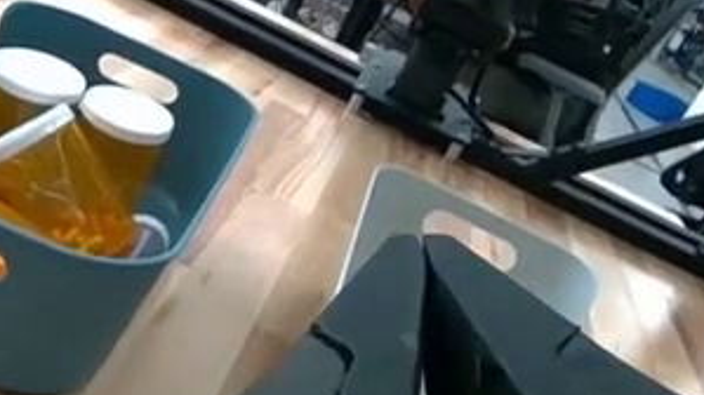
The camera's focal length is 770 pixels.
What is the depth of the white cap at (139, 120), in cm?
36.0
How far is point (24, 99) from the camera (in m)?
0.341
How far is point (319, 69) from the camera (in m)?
0.770
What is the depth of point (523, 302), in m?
0.082
